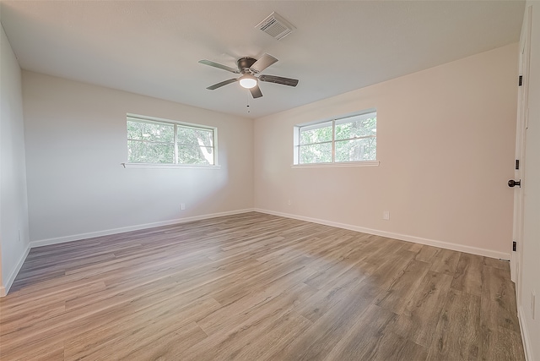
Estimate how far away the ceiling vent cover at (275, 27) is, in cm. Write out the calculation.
Edge pixels: (255, 26), (295, 28)
Physical size ~ 38.6 cm
Apparent size = sqrt((295 - 255)**2 + (28 - 26)**2) = 40 px
Focal length ~ 210 px
Distance = focal length * physical size / apparent size = 210 * 38.6 / 40 = 202.7 cm
